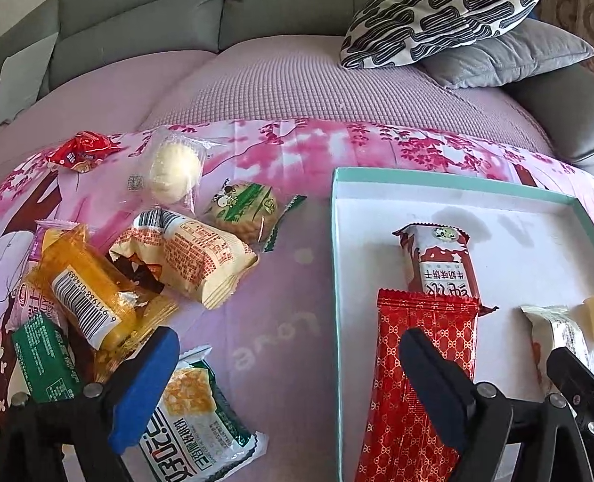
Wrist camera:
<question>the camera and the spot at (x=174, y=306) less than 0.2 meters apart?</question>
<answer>yes</answer>
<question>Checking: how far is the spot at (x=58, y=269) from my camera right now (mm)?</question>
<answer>about 134 millimeters</answer>
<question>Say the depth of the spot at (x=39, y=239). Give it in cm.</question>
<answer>about 16.5 centimeters</answer>
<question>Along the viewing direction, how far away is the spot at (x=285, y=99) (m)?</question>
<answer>about 0.366 meters</answer>
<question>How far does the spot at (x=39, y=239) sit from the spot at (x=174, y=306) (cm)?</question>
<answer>about 13.6 centimeters</answer>
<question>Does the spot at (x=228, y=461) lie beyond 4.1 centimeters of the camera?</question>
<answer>yes</answer>
